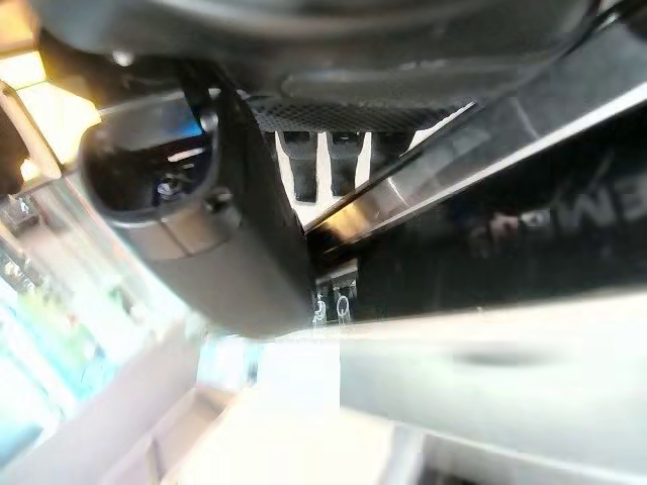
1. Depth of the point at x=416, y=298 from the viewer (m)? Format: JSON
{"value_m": 0.095}
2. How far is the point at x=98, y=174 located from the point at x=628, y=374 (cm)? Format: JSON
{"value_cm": 12.1}
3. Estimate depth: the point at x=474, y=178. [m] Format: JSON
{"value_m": 0.076}
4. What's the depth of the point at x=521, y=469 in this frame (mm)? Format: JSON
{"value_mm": 106}
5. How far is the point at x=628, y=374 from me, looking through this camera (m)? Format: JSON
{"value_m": 0.073}
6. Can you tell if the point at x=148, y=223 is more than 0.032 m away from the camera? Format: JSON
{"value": true}
